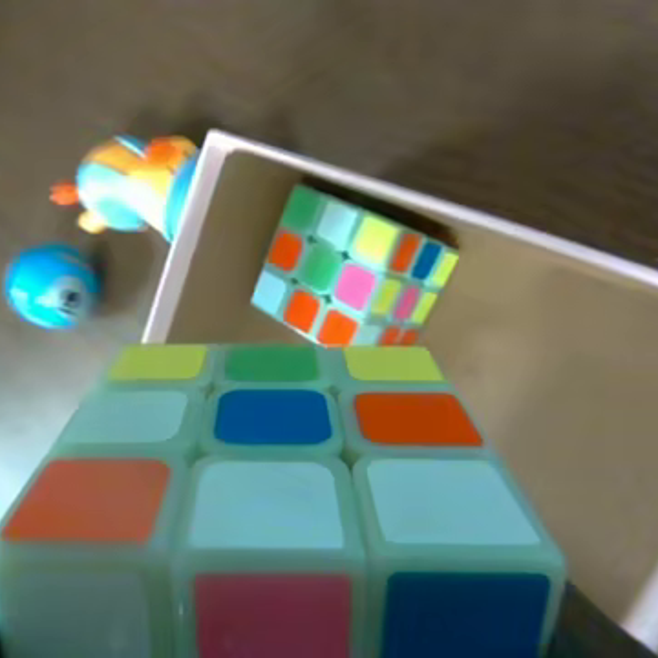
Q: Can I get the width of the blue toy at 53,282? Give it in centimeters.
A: It measures about 6cm.
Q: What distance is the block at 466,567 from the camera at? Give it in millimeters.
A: That's 57mm.
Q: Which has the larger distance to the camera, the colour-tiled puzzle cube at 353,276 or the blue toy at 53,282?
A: The blue toy is the farther one.
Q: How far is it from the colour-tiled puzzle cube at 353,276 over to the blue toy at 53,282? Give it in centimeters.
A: That's roughly 24cm.
